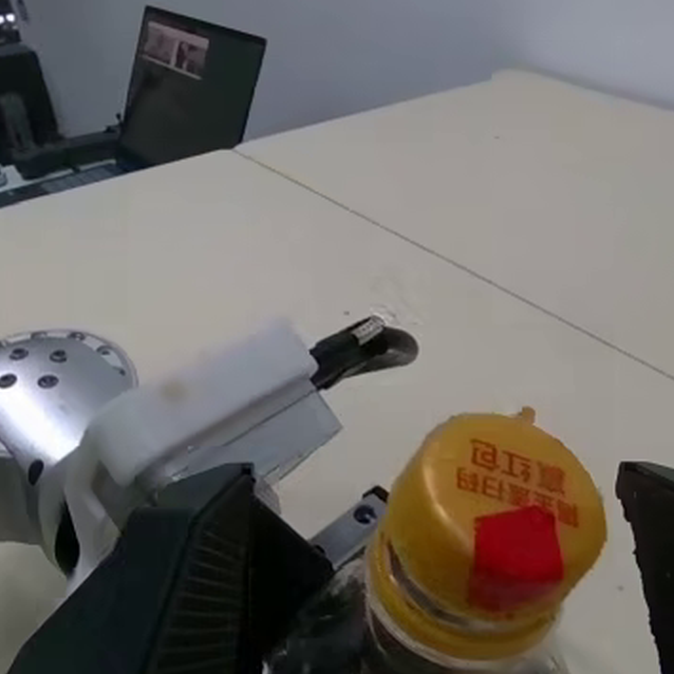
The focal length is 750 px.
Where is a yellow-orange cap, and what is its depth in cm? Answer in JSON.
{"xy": [494, 524], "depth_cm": 8.1}
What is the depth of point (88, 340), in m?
0.227
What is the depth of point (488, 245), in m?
0.500
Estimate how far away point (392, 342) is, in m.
0.182
